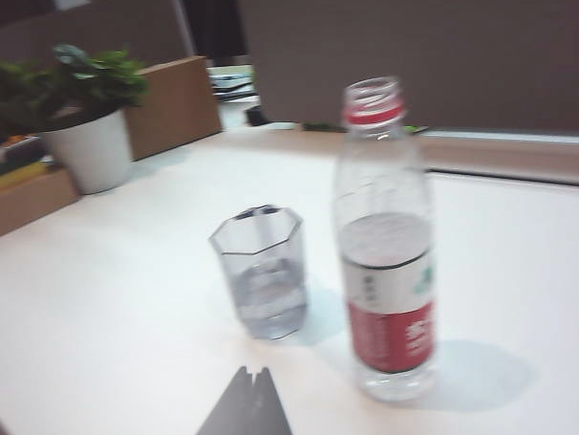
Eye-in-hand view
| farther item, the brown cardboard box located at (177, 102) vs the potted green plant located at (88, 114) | The brown cardboard box. |
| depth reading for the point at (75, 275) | 582 mm. |
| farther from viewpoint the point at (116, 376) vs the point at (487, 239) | The point at (487, 239). |
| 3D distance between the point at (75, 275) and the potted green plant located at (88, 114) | 405 mm. |
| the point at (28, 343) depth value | 471 mm. |
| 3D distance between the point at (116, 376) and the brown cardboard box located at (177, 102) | 748 mm. |
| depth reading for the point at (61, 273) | 595 mm. |
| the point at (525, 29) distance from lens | 597 mm. |
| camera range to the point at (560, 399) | 305 mm. |
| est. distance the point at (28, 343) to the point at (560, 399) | 499 mm. |
